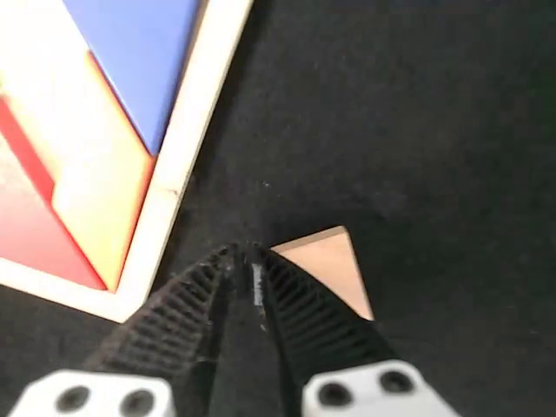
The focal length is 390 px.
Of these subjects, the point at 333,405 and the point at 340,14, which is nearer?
the point at 333,405

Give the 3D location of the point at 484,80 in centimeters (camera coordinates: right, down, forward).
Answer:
(6.3, -3.6, 11.9)

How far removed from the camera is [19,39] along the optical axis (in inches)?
4.41

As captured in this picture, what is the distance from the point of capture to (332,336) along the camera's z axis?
0.091m

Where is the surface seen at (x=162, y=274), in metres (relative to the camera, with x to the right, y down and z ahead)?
(-0.039, 0.025, 0.138)

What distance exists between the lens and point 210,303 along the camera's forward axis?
10.0 cm

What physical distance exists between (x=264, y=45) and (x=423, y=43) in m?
0.046

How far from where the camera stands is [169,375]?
0.079 m

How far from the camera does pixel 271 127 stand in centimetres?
12.2

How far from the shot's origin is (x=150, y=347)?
86 millimetres

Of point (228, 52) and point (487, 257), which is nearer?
point (228, 52)

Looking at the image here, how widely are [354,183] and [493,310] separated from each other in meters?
0.071

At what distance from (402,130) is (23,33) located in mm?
114

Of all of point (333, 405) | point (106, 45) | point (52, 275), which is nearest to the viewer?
point (333, 405)

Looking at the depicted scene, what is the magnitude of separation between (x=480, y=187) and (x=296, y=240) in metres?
0.062

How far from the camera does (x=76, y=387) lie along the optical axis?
0.075 meters

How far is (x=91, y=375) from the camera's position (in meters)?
0.077

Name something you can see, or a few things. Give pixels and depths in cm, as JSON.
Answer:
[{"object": "tan triangle", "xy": [326, 260], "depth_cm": 12.8}]
